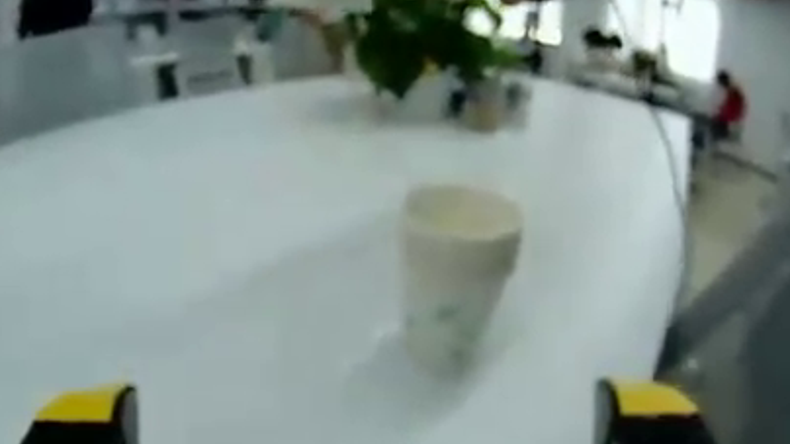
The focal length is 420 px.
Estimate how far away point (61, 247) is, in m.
0.374
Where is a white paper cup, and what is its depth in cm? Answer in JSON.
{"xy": [462, 229], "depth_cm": 22.6}
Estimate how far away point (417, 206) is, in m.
0.243
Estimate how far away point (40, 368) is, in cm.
22.5
